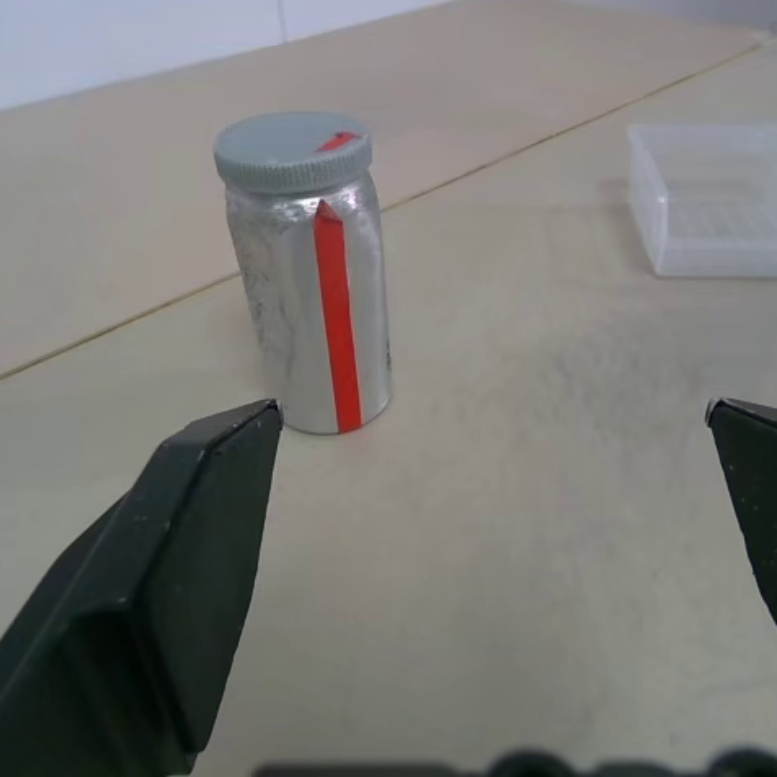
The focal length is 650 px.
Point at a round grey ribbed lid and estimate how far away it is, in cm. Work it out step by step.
Position in the image: (276, 152)
Opposite edges: (214, 157), (371, 149)
Span in the image = √((371 - 214)² + (157 - 149)²) = 157 px
Real span ≈ 5.0 cm
Distance = focal length × real span / span in the image = 650 × 5.0 / 157 = 20.7 cm
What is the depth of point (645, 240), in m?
0.363
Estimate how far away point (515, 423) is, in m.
0.262
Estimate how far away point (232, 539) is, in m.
0.079
